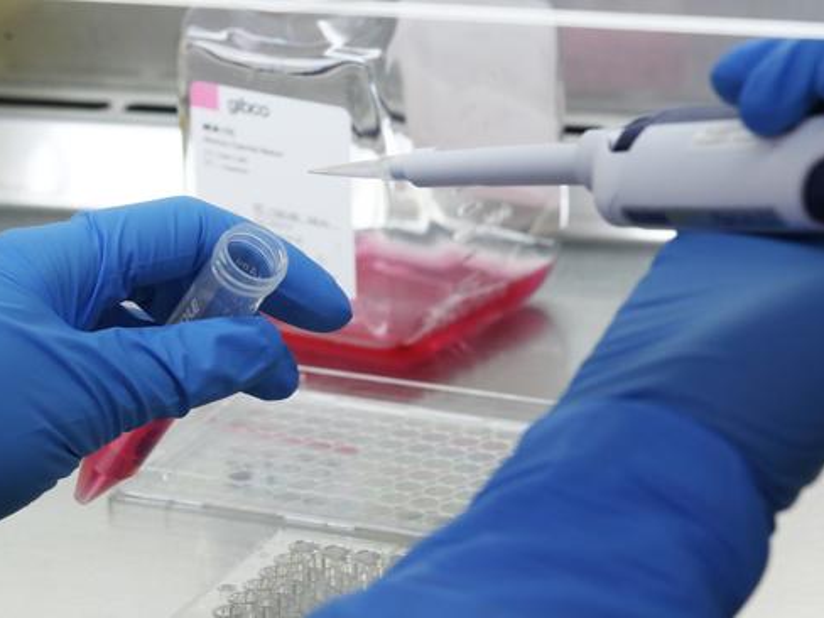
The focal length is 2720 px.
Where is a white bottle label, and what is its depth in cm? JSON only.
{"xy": [276, 168], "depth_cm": 82.1}
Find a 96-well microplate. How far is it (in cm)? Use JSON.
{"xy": [328, 461], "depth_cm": 82.5}
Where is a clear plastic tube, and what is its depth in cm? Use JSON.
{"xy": [205, 298], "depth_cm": 73.6}
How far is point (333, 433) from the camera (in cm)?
84.5
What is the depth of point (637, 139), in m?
0.605
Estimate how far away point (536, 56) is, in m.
0.894
